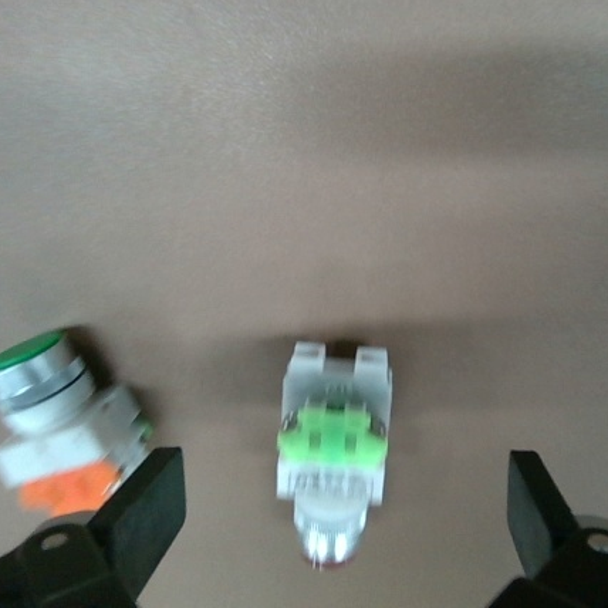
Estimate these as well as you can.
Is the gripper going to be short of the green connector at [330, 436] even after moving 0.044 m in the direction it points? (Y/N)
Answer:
N.
